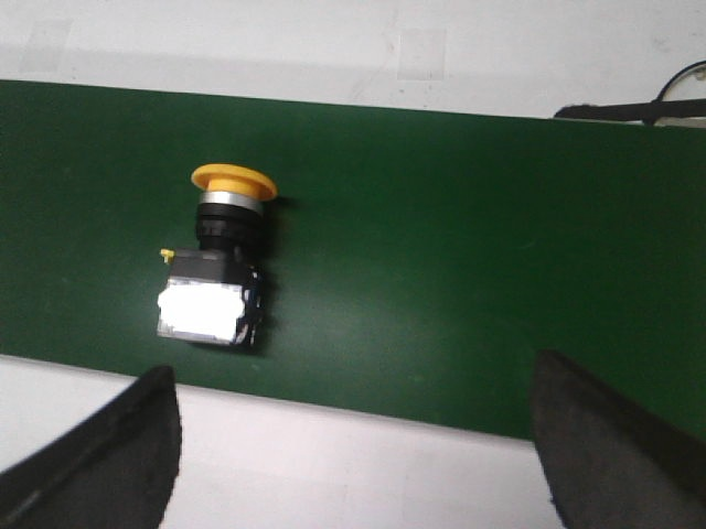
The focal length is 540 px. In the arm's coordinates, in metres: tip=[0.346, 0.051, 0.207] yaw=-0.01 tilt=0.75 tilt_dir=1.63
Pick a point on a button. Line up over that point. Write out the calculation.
Button: at (221, 276)
Going straight down, the gripper lands at: (387, 444)
Offset right in the image ≈ -0.067 m
Offset up in the image ≈ 0.066 m
Image right, in the arm's axes = (cos(yaw), sin(yaw)) = (cos(-0.01), sin(-0.01)) = (1.000, -0.010)
Image up, in the arm's axes = (-sin(yaw), cos(yaw)) = (0.010, 1.000)
Move = offset right * image right + offset up * image up = -0.067 * (1.000, -0.010) + 0.066 * (0.010, 1.000) = (-0.066, 0.067) m
Target = tip + move = (0.346, 0.051) + (-0.066, 0.067) = (0.280, 0.118) m
Length of the move = sqrt((-0.066)^2 + 0.067^2) = 0.094 m
Lined up before the move (within 0.02 m)? 0.094 >= 0.02, so no
